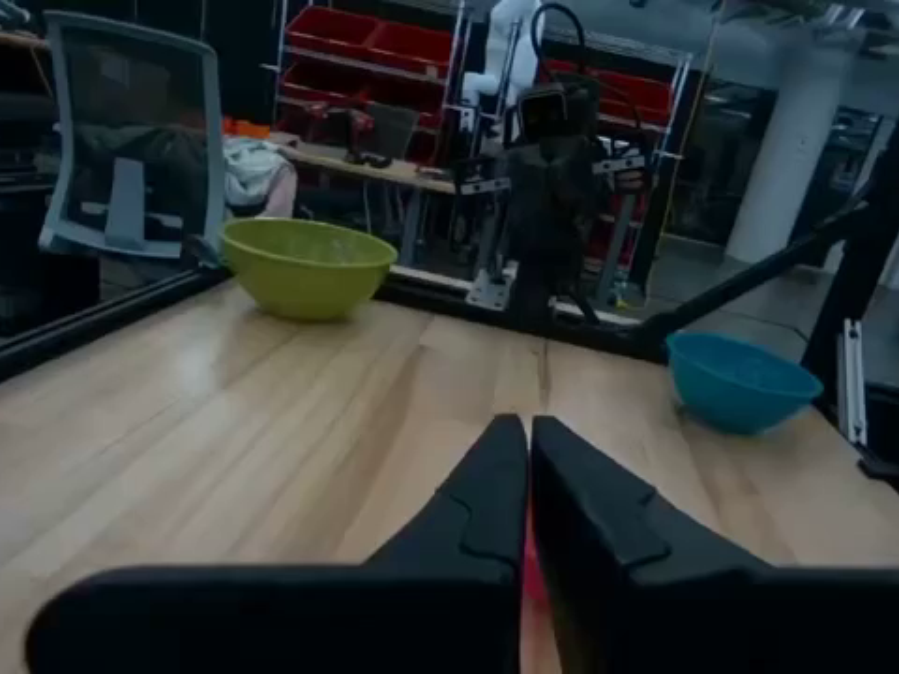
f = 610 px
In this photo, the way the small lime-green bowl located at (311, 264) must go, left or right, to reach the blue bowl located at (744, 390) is right.
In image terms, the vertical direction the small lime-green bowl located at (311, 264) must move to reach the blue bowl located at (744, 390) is down.
